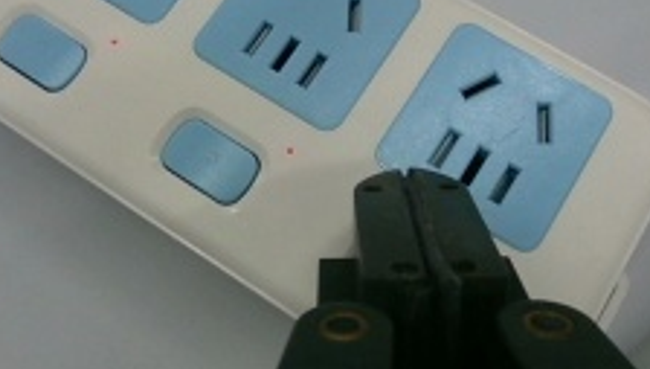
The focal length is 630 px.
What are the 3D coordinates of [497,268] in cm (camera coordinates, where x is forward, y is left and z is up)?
(7.7, -2.1, -1.0)

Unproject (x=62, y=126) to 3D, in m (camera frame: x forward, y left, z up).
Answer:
(0.122, 0.050, 0.011)

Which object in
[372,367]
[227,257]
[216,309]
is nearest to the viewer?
[372,367]

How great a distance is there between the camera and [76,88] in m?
0.123

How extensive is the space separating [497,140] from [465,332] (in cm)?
4.9

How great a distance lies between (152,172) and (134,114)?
0.012 metres

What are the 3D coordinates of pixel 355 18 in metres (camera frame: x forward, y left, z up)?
(0.124, -0.006, 0.033)

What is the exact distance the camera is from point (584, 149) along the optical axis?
4.45 inches

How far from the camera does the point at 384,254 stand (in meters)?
0.080

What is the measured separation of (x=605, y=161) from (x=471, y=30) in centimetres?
3.5

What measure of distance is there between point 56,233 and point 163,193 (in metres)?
0.045

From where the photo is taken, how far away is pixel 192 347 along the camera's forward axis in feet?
0.455

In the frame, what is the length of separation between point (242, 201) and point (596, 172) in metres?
0.064

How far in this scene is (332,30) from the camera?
122 millimetres

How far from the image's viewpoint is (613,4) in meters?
0.152

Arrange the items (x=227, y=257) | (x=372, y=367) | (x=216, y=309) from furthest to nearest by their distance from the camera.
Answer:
1. (x=216, y=309)
2. (x=227, y=257)
3. (x=372, y=367)

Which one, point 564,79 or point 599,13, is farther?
point 599,13

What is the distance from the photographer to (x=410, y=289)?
7.6 centimetres

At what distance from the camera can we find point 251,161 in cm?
11.7

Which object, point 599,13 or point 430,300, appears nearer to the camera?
point 430,300

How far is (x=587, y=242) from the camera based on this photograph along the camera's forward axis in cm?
10.9

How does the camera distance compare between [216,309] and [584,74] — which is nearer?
[584,74]

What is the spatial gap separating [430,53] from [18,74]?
8.0 centimetres
